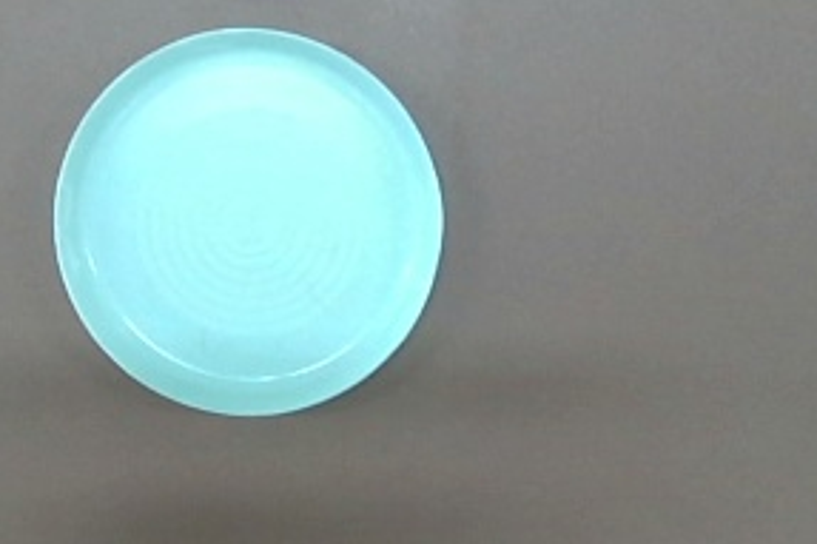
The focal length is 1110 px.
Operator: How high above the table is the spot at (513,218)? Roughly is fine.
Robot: 0 millimeters
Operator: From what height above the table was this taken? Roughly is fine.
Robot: 538 millimeters
